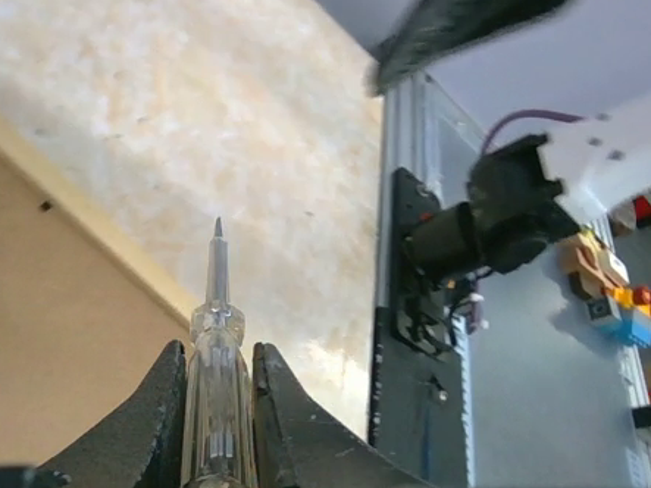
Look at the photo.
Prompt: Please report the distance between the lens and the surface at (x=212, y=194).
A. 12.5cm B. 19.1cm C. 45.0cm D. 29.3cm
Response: C

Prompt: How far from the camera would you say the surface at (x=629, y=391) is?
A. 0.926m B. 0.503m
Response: A

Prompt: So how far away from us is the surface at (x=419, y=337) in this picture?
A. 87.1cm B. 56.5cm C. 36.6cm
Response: B

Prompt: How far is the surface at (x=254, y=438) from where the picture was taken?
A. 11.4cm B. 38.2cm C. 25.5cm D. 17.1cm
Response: A

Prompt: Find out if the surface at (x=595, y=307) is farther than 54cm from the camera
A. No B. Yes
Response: B

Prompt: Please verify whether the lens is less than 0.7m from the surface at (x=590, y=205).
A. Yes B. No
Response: A

